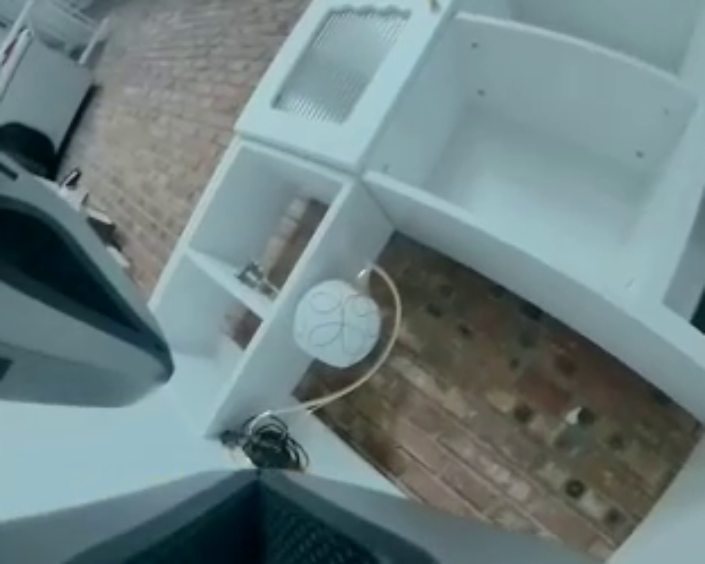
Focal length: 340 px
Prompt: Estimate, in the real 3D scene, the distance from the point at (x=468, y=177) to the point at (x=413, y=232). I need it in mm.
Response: Best guess: 166 millimetres.

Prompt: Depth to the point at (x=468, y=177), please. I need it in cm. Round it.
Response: I'd estimate 69 centimetres.

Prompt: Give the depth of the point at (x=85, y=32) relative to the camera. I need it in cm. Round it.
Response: About 198 centimetres.

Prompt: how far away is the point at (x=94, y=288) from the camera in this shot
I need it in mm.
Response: I'd estimate 106 millimetres.

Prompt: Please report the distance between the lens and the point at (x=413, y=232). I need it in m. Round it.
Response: Its depth is about 0.66 metres.

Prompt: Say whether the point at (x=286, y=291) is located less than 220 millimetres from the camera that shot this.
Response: no

